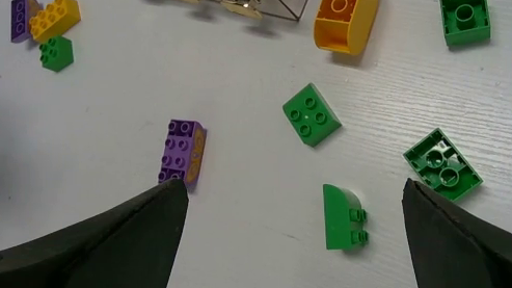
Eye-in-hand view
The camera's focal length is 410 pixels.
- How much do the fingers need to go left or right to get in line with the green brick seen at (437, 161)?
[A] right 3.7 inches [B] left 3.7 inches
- A
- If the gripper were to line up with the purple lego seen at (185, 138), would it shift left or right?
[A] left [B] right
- A
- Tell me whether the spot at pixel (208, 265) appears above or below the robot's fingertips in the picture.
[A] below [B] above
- A
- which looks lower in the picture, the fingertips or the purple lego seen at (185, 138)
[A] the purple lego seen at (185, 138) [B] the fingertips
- B
